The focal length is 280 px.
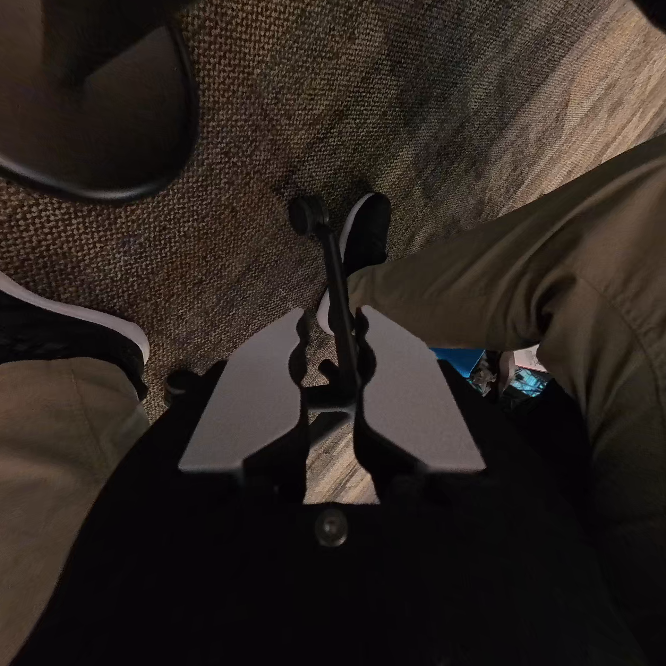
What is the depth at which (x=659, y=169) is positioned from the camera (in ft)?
0.777

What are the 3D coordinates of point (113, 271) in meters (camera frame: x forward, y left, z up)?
(0.380, 0.298, 0.084)

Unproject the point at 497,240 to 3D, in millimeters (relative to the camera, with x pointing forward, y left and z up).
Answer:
(338, -199, 111)

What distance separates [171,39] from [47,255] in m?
0.277

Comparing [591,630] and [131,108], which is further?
[131,108]

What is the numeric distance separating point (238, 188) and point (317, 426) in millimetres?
485

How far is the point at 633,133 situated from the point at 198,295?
2484 mm

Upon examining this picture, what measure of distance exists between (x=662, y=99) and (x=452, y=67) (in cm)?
209.3

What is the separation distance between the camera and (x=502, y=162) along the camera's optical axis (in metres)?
0.860

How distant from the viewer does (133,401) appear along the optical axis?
30.7 centimetres

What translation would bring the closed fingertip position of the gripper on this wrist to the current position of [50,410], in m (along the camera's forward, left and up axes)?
(0.095, 0.240, -0.076)

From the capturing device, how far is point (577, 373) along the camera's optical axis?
26.4cm

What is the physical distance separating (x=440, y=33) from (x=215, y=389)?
74.9cm

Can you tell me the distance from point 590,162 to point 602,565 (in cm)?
186.5

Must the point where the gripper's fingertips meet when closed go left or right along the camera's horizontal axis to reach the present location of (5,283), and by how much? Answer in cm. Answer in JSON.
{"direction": "left", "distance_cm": 36.7}

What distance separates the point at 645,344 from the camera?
0.220 metres

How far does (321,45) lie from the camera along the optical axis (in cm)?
40.3

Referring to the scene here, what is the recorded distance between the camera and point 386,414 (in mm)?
74

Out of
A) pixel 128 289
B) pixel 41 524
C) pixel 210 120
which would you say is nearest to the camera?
pixel 41 524

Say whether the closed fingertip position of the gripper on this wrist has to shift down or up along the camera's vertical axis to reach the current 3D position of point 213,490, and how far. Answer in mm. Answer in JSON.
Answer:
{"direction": "down", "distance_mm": 43}

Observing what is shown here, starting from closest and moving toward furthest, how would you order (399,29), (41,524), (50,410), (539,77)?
1. (41,524)
2. (50,410)
3. (399,29)
4. (539,77)

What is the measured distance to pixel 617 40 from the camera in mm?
942

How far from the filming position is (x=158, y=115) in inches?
12.51

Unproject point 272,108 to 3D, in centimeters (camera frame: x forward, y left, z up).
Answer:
(40.4, 8.7, 32.4)

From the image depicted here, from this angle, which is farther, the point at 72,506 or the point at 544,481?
the point at 72,506

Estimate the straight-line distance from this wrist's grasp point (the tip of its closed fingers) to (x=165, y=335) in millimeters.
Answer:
433

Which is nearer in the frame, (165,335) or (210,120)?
(210,120)
